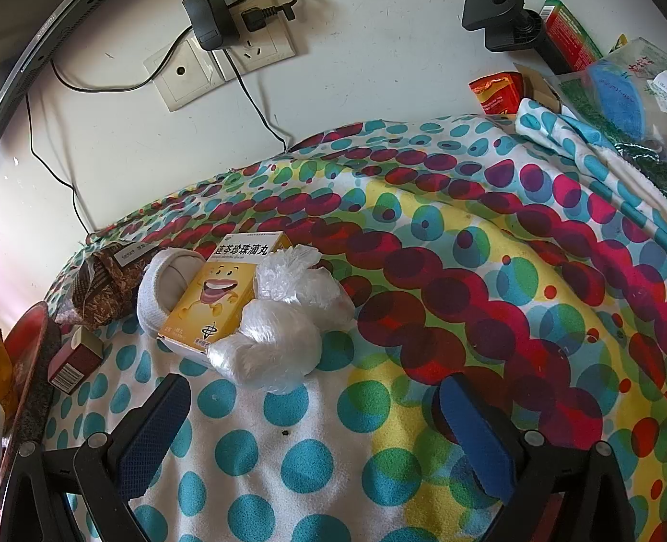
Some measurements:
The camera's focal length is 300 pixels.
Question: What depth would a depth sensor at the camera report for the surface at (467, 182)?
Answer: 8.0 inches

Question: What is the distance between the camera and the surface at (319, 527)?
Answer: 3.3 inches

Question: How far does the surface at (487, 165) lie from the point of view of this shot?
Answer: 8.2 inches

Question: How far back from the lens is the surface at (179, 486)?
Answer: 4.1 inches

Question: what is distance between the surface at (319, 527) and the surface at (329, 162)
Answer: 10.6 inches

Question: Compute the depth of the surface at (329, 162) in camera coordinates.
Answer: 10.4 inches

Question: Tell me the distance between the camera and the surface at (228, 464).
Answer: 4.4 inches

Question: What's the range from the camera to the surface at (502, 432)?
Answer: 2.6 inches

